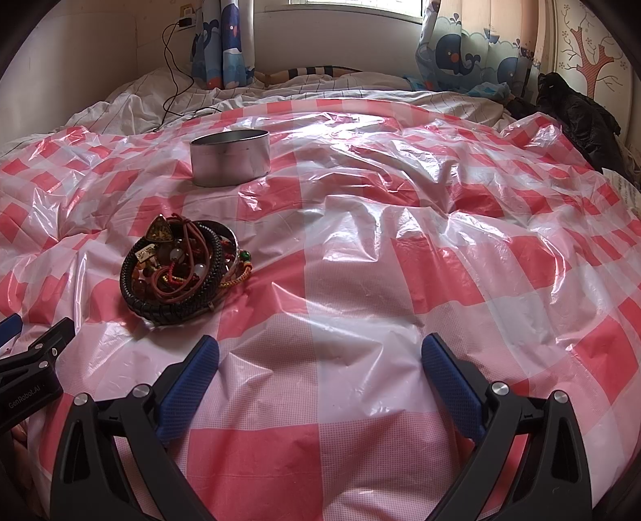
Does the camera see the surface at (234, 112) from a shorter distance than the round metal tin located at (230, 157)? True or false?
false
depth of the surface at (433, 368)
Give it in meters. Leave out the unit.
0.089
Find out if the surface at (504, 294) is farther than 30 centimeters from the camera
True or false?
false
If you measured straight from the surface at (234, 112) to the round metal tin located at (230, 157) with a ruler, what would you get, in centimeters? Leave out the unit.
36.6
